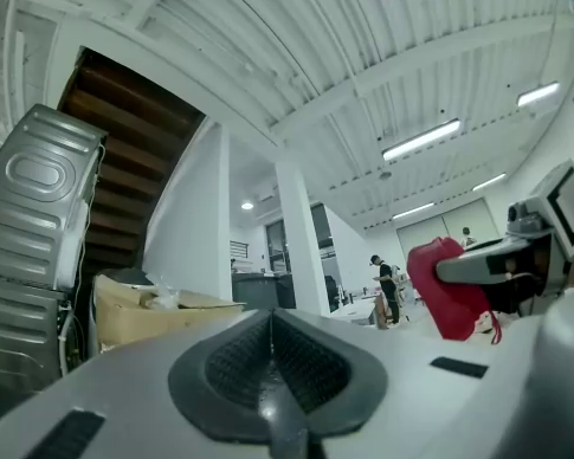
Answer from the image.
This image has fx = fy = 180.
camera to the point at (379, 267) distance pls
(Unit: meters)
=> 3.948 m
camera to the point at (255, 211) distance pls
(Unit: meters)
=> 3.699 m
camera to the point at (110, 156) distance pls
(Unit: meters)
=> 1.138 m
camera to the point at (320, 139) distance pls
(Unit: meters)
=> 2.234 m
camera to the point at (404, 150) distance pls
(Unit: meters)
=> 2.092 m
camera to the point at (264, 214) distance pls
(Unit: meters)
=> 3.720 m
